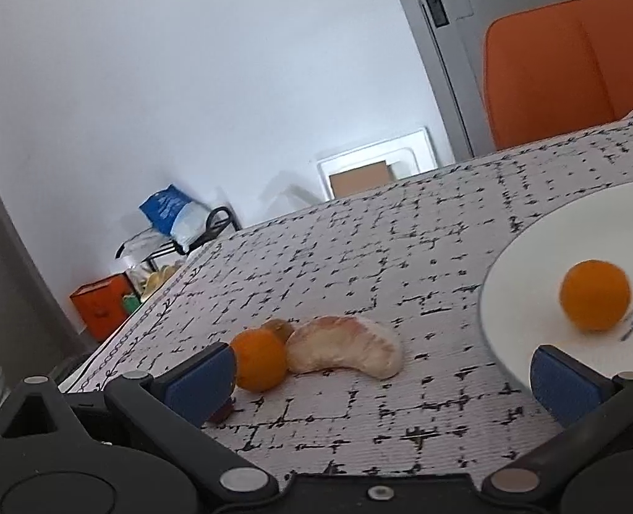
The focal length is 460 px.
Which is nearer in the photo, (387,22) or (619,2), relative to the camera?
(619,2)

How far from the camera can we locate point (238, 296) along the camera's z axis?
442 millimetres

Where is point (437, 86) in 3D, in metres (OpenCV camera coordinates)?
(0.437, -0.629, 1.581)

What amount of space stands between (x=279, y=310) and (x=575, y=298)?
0.781 ft

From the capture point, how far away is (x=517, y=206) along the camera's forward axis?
14.26 inches

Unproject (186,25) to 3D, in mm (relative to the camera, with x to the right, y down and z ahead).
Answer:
(-578, -958, 1723)

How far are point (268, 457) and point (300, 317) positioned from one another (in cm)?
13.1

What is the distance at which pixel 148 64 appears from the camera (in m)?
1.848

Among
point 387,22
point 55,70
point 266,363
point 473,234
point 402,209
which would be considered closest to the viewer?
point 266,363

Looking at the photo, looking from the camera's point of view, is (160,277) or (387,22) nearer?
(387,22)

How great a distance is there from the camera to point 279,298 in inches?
15.71

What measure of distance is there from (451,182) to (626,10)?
545mm

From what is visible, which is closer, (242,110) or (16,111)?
(242,110)

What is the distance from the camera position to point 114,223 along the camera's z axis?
2309 millimetres

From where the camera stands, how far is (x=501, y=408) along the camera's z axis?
7.83 inches

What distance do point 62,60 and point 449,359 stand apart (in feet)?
7.914

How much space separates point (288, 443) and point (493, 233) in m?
0.221

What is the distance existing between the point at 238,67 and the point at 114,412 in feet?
6.174

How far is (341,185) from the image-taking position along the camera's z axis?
6.036 feet

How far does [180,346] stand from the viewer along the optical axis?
0.390 meters

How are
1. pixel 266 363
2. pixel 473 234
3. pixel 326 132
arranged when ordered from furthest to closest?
pixel 326 132
pixel 473 234
pixel 266 363

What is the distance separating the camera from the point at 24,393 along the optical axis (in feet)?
0.249

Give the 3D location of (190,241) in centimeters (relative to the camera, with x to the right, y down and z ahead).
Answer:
(-54.9, -6.5, 196.3)
